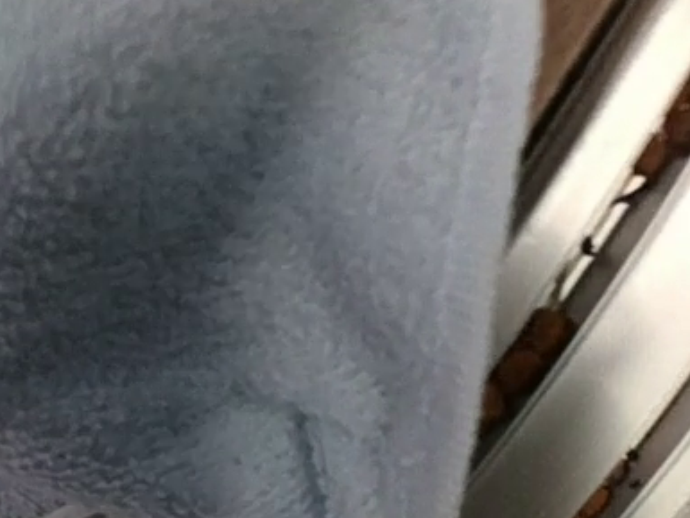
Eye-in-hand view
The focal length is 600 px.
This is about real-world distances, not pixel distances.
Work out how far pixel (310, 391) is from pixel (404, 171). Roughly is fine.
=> The distance is about 3 cm.
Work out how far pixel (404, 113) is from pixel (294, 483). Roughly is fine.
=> The distance is about 6 cm.
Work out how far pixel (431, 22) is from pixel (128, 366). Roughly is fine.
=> The distance is about 7 cm.
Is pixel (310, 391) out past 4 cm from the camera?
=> Yes.
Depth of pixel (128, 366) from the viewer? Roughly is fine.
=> Its depth is about 9 cm.
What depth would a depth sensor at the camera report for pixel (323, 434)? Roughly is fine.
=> Approximately 9 cm.
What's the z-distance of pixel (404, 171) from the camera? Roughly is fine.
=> It's 8 cm away.
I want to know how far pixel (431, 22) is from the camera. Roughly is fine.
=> 8 cm.
